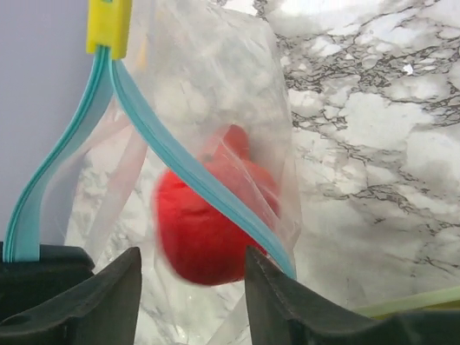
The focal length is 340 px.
range to the yellow slider at (109, 24) from gripper tips (metres): 0.092
